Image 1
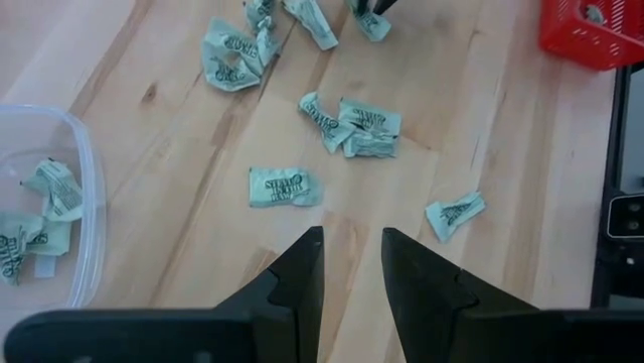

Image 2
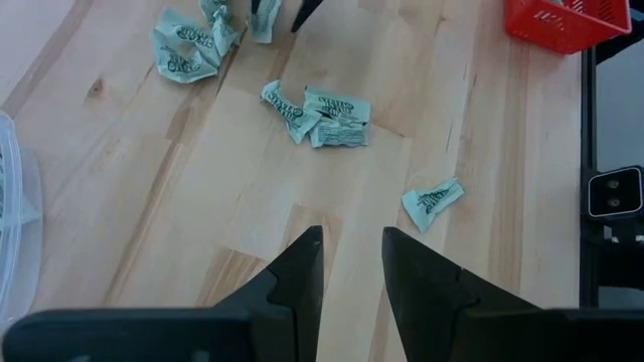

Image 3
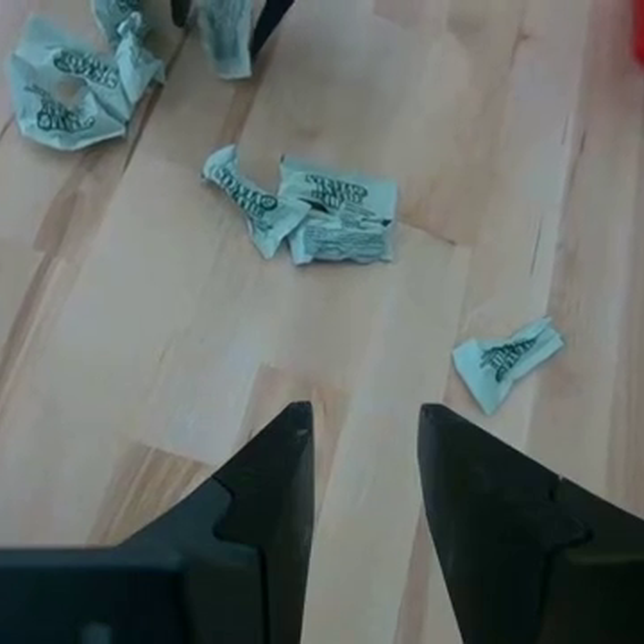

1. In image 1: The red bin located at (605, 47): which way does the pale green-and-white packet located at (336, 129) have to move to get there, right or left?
right
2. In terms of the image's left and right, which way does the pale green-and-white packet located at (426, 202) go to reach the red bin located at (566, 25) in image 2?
right
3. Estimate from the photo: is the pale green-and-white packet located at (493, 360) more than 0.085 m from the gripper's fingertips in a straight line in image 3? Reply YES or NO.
YES
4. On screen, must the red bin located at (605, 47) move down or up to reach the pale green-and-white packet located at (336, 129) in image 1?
down
